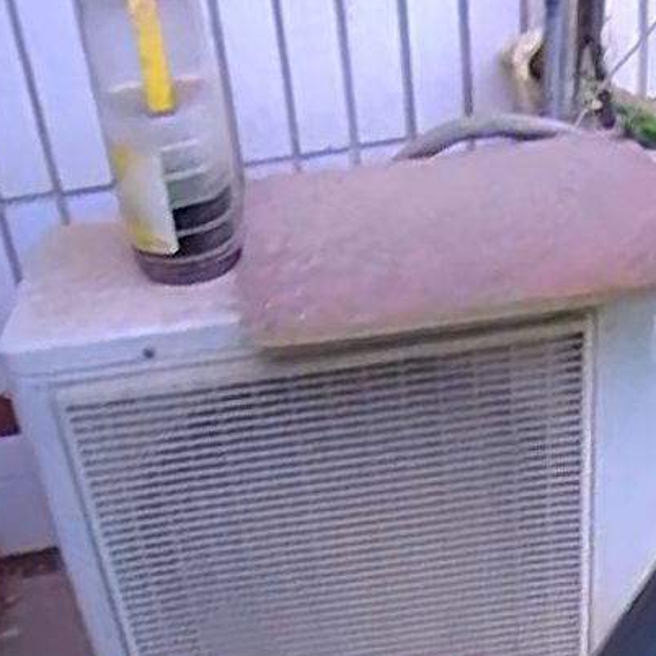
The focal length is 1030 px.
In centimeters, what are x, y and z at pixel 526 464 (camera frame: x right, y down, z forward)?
(18.6, 12.8, 96.1)

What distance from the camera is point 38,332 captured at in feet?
2.852

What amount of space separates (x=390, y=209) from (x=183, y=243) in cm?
20.6

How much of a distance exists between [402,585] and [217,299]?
0.370m

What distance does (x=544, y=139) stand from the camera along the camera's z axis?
110.4 centimetres

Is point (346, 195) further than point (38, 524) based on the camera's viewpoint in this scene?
No

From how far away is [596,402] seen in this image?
92.3 centimetres

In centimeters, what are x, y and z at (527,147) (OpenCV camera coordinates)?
(21.4, -19.2, 111.1)

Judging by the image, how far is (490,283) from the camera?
0.839 metres

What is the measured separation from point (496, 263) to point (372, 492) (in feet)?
0.899

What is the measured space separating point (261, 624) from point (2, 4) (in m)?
0.694

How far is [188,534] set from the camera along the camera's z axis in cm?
96.5

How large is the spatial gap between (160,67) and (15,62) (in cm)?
37.0

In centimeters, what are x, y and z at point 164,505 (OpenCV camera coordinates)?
(-15.1, 16.3, 94.2)

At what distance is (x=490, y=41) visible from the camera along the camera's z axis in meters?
1.182

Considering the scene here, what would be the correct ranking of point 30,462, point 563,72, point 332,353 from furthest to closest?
point 30,462 → point 563,72 → point 332,353

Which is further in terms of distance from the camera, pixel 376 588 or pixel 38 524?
pixel 38 524

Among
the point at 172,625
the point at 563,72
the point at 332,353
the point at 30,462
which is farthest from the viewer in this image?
the point at 30,462

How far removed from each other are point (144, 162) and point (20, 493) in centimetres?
70.2

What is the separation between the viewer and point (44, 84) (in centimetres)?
114.9

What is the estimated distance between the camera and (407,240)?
3.000 feet

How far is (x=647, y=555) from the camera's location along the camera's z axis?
101.0 cm
